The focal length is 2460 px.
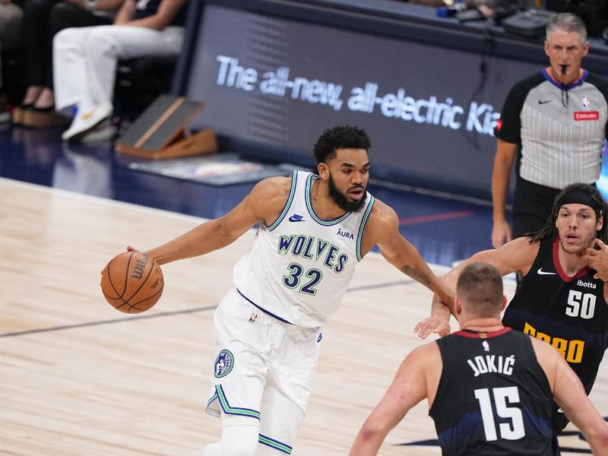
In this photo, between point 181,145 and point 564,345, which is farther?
point 181,145

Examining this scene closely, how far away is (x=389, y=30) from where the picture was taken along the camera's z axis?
82.4 ft

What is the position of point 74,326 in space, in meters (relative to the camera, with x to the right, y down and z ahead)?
(-1.53, 0.65, 16.33)

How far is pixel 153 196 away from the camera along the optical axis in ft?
78.2

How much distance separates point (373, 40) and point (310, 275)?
1471 centimetres

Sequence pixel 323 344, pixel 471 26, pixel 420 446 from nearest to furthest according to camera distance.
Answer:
1. pixel 420 446
2. pixel 323 344
3. pixel 471 26

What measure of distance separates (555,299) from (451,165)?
539 inches

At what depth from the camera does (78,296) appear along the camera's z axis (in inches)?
693

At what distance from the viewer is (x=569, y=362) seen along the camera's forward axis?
36.9 ft

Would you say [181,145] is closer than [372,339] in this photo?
No

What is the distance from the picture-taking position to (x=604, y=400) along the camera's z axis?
14.9 meters

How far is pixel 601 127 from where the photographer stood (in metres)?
14.7

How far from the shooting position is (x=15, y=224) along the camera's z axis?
829 inches

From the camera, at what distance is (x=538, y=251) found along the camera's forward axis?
1130cm

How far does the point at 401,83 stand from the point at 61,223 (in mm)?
5099

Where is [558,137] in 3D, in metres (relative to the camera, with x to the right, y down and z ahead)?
(1.51, -0.53, 14.59)

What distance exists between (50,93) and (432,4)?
546 cm

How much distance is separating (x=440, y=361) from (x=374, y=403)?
19.4 feet

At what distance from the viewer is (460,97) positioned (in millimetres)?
24625

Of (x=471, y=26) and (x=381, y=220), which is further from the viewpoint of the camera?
(x=471, y=26)

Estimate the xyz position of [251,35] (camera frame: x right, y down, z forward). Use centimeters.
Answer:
(-57, -209, 2672)

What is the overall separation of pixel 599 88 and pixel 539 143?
0.48 metres

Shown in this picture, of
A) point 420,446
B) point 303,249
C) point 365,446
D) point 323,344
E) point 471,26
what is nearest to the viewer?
point 365,446
